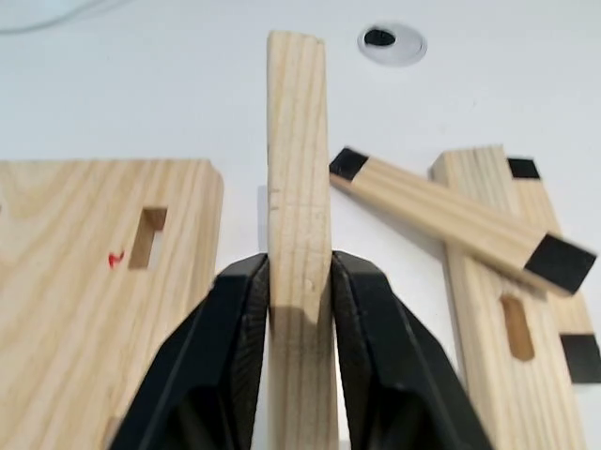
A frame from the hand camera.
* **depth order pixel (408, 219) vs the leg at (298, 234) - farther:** pixel (408, 219)
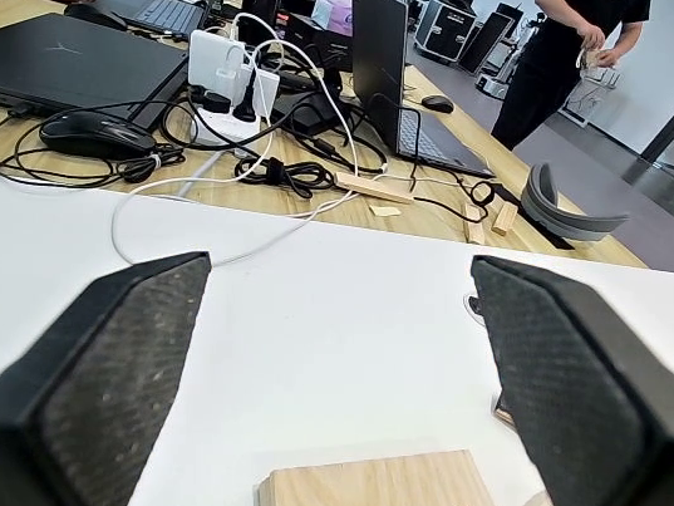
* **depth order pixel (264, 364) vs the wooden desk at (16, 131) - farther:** wooden desk at (16, 131)
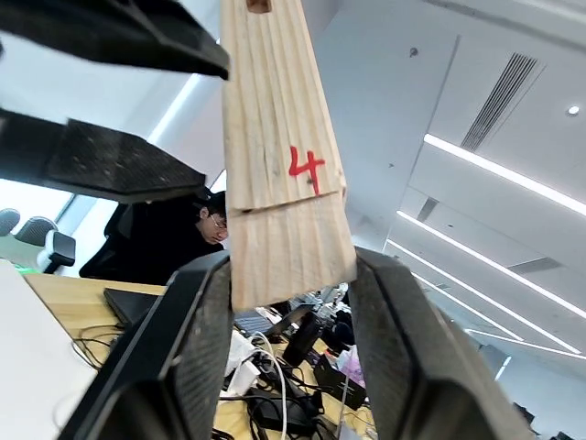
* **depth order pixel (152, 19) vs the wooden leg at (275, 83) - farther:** wooden leg at (275, 83)
